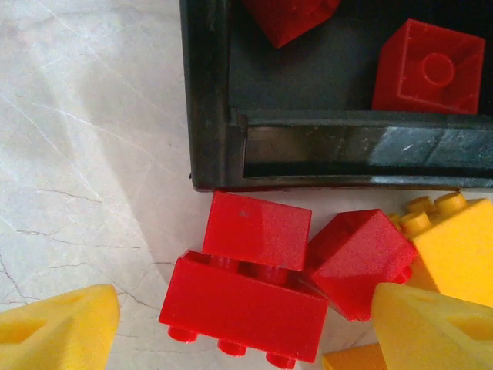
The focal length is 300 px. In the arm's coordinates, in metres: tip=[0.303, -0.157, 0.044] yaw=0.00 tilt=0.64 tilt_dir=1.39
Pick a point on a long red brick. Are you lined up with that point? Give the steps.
Long red brick: pixel (243, 309)
Spot straight below the gripper: (244, 300)
Gap right in the image ≈ -0.001 m
Gap up in the image ≈ -0.001 m
Image right, in the arm's axes = (cos(yaw), sin(yaw)) = (cos(0.00), sin(0.00)) = (1.000, 0.000)
Image up, in the arm's axes = (-sin(yaw), cos(yaw)) = (0.000, 1.000)
Move = gap right × image right + gap up × image up = -0.001 × (1.000, 0.000) + (-0.001) × (0.000, 1.000) = (-0.001, -0.001) m
Target = tip + move = (0.303, -0.157) + (-0.001, -0.001) = (0.302, -0.158) m
Distance to move = √((-0.001)² + (-0.001)²) = 0.001 m
Lined up (within 0.02 m)? 0.001 < 0.02, so yes
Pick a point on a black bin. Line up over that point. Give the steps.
Black bin: pixel (209, 92)
Spot straight below the gripper: (244, 300)
Gap right in the image ≈ -0.012 m
Gap up in the image ≈ 0.056 m
Image right, in the arm's axes = (cos(yaw), sin(yaw)) = (cos(0.00), sin(0.00)) = (1.000, 0.000)
Image up, in the arm's axes = (-sin(yaw), cos(yaw)) = (0.000, 1.000)
Move = gap right × image right + gap up × image up = -0.012 × (1.000, 0.000) + 0.056 × (0.000, 1.000) = (-0.012, 0.056) m
Target = tip + move = (0.303, -0.157) + (-0.012, 0.056) = (0.291, -0.101) m
Distance to move = √((-0.012)² + 0.056²) = 0.057 m
Already lined up (within 0.02 m)? 0.057 ≥ 0.02, so no
